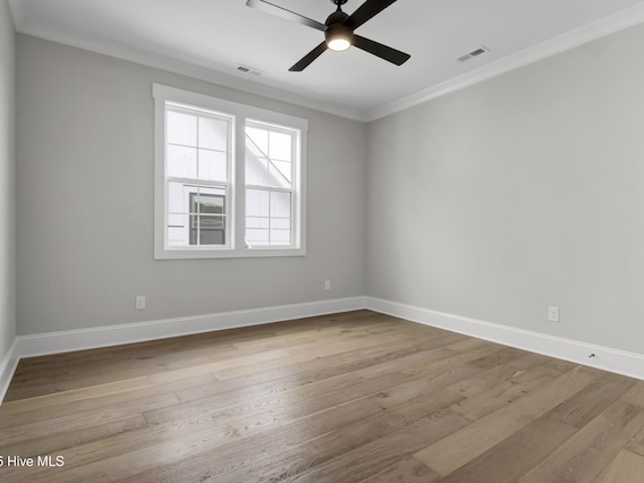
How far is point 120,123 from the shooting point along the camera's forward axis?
3434 mm

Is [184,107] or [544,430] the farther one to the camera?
[184,107]

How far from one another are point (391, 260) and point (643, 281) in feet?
8.51

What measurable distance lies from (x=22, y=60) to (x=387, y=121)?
383cm

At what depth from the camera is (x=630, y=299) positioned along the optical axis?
2.76 m

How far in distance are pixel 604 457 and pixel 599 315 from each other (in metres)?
1.56

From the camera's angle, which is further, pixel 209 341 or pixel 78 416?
pixel 209 341

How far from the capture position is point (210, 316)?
3921 mm

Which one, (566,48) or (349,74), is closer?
(566,48)

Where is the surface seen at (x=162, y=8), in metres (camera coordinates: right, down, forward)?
(-1.22, -1.79, 2.81)

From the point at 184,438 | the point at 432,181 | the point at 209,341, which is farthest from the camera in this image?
the point at 432,181

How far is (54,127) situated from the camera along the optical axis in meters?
3.13

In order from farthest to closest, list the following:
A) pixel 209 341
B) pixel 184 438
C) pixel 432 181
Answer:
pixel 432 181 > pixel 209 341 > pixel 184 438

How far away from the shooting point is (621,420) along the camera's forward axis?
6.80 feet

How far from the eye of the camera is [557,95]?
10.4ft

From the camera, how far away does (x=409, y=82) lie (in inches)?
161

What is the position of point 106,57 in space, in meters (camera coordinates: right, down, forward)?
(-1.98, -1.69, 3.36)

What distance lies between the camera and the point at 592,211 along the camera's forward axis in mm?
2960

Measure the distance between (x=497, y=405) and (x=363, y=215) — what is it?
3.32m

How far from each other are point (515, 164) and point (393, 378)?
91.9 inches

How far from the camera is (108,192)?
3.38 metres

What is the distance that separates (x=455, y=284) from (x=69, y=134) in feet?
13.2

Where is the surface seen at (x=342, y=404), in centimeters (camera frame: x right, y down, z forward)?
(13, 100, 225)
